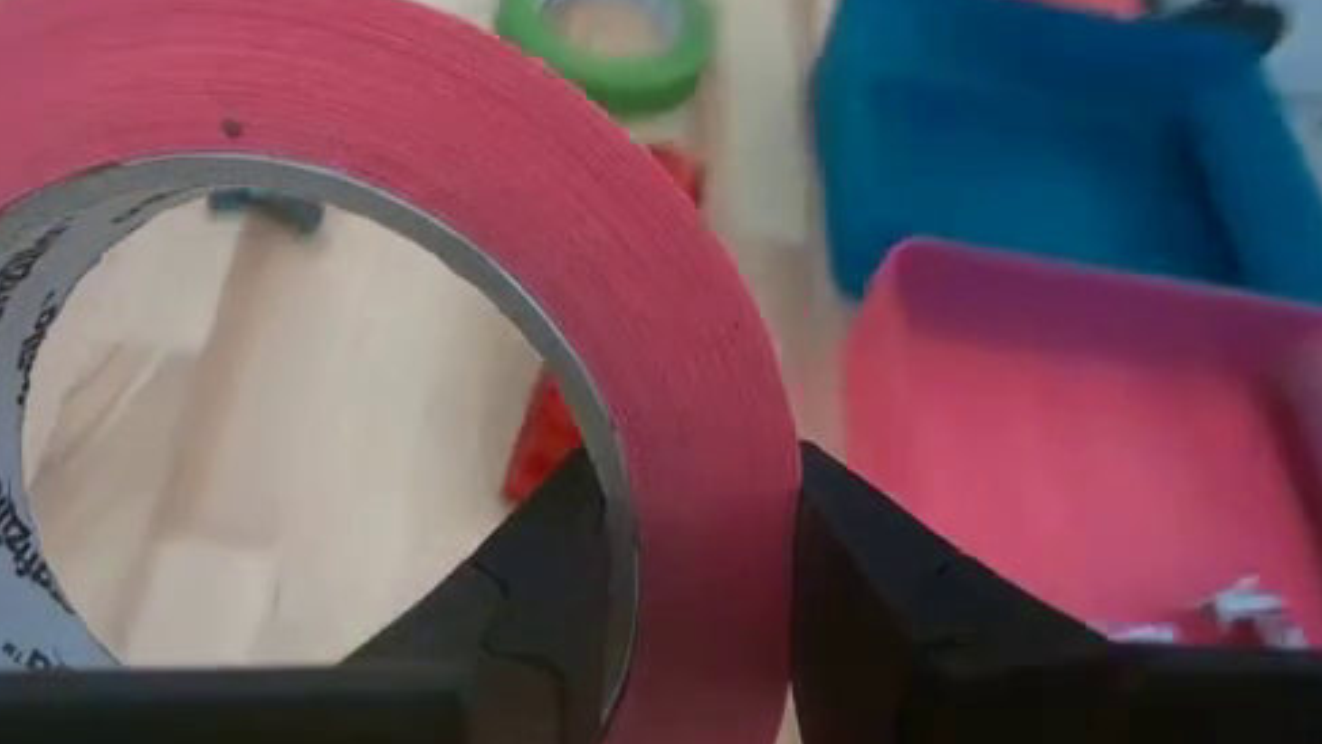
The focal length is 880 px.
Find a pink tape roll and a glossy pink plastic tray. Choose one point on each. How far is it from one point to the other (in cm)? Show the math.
Pink tape roll: at (164, 74), depth ≈ 7.8 cm
Glossy pink plastic tray: at (1155, 438), depth ≈ 43.6 cm
Offset in the image plane ≈ 32.5 cm
Depth offset = 43.6 − 7.8 = 35.8 cm
Total distance = √(offset in the image plane² + depth offset²) = √(32.5² + 35.8²) = 48.4 cm
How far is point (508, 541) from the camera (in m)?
0.077
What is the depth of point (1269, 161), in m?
0.478
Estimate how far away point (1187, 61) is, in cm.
50.9
